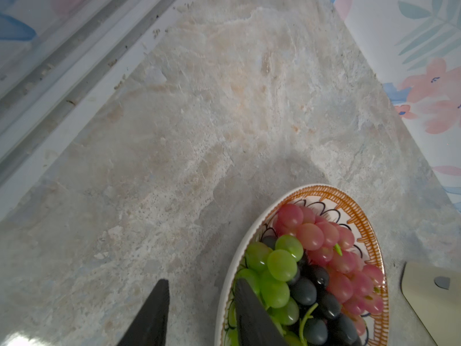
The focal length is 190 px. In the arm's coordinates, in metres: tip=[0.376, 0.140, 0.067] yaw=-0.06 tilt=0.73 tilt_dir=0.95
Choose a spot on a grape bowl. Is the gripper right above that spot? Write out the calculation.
Grape bowl: at (362, 218)
Spot straight below the gripper: (171, 257)
Error right in the image ≈ 0.179 m
Error up in the image ≈ 0.024 m
Image right, in the arm's axes = (cos(yaw), sin(yaw)) = (cos(-0.06), sin(-0.06)) = (0.998, -0.060)
Image up, in the arm's axes = (-sin(yaw), cos(yaw)) = (0.060, 0.998)
Move = error right × image right + error up × image up = 0.179 × (0.998, -0.060) + 0.024 × (0.060, 0.998) = (0.180, 0.013) m
Target = tip + move = (0.376, 0.140) + (0.180, 0.013) = (0.556, 0.153) m
Length of the move = √(0.180² + 0.013²) = 0.180 m
Lined up (within 0.02 m)? 0.180 ≥ 0.02, so no
